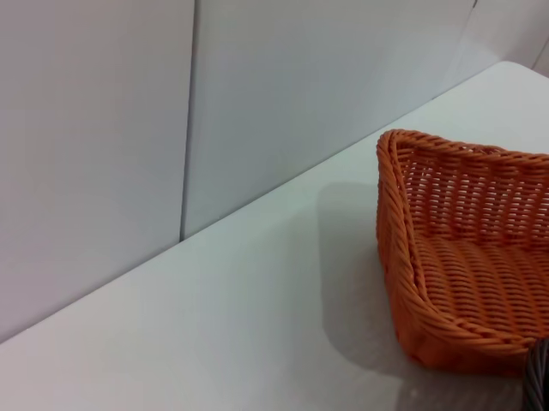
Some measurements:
Query: Can you tell how far the spot at (422, 167) is from the camera? Roughly is fine.
Result: 19 inches
Query: Which is nearest the camera out of the spot at (481, 132) and the spot at (118, 373)?
Result: the spot at (118, 373)
Query: Estimate the distance that separates the spot at (108, 121) and the spot at (118, 373). Roughly is fine.
Result: 7 inches
Query: Say the depth of the spot at (392, 181). Roughly is fine.
Result: 16 inches
Query: Any idea how far the spot at (481, 132) is from the spot at (422, 167)? Roughly is fine.
Result: 10 inches
Query: please estimate depth for the spot at (425, 209)
Roughly is fine.
Result: 19 inches
Query: Of the spot at (199, 238) and the spot at (108, 121), which has the smaller depth?
Result: the spot at (108, 121)
